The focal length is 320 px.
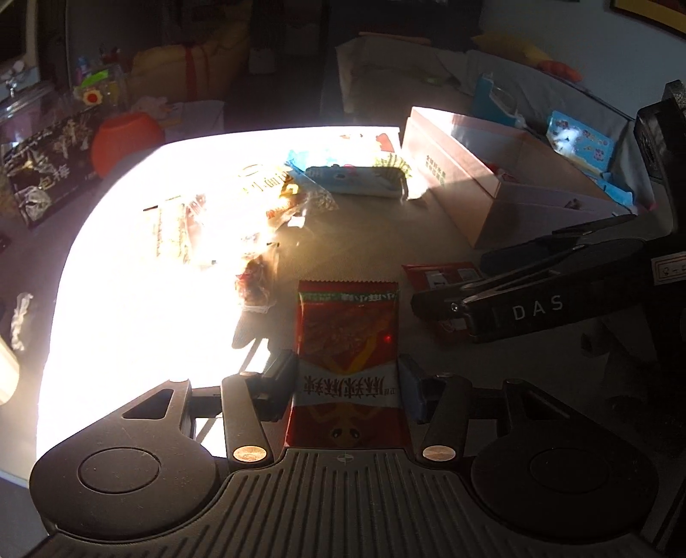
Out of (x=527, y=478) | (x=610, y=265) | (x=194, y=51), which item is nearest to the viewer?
(x=527, y=478)

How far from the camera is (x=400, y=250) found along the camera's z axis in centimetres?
24.0

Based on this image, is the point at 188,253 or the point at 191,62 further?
the point at 191,62

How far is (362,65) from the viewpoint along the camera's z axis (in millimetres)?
1381

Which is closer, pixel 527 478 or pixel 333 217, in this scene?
pixel 527 478

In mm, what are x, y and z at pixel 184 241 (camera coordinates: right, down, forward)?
(-111, -28, 201)

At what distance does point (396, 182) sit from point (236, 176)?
150 millimetres

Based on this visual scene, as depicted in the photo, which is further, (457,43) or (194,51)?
(457,43)

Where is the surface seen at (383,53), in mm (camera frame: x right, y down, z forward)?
(203, -1201, 1356)

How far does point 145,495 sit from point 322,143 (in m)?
0.384

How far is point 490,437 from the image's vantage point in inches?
5.20

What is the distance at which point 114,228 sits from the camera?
0.738 feet

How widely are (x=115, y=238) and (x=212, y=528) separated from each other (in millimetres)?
259

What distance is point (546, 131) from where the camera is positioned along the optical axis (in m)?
0.912

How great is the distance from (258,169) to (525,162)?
38.3cm

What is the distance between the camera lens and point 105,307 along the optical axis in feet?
0.557

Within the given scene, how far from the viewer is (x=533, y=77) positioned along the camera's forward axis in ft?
3.274

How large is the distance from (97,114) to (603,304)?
75.3 centimetres

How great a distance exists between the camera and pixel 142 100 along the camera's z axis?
679 millimetres

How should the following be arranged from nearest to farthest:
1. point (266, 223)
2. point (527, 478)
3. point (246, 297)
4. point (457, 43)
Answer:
point (527, 478) → point (246, 297) → point (266, 223) → point (457, 43)

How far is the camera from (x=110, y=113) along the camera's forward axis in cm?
44.1

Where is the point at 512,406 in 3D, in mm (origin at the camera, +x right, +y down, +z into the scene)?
(46, 34, 74)

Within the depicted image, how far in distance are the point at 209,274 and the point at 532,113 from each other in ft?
4.636
